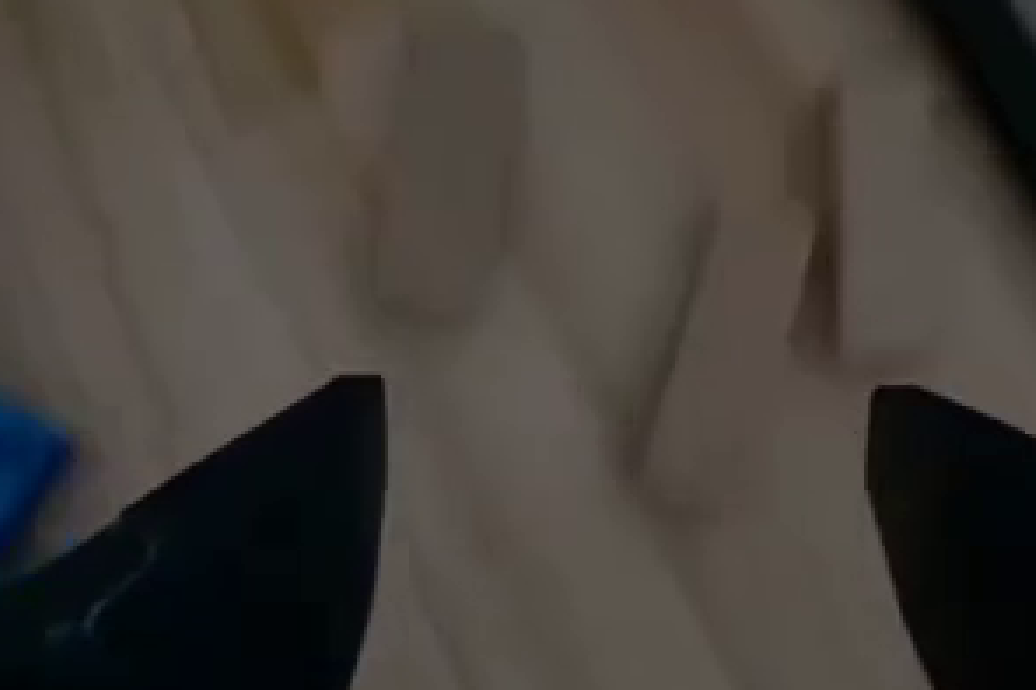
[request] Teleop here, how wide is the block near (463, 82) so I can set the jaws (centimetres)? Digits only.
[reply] 3.2
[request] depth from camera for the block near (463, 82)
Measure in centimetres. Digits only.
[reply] 28.8
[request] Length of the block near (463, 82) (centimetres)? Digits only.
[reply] 7.8
